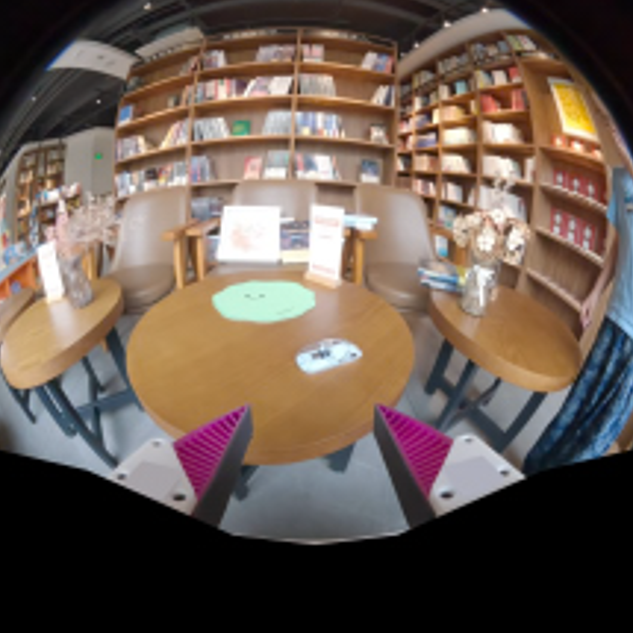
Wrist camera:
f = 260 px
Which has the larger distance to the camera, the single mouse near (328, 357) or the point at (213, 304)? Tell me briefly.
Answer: It's the point at (213, 304).
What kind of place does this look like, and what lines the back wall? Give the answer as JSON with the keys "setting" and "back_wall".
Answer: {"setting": "a bookshop or library seating area", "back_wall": "tall wooden shelves of books"}
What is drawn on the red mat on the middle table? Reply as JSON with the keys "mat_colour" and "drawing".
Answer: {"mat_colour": "light green, not red", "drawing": "a simple smiling face"}
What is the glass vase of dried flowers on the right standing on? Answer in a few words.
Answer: a wooden side table
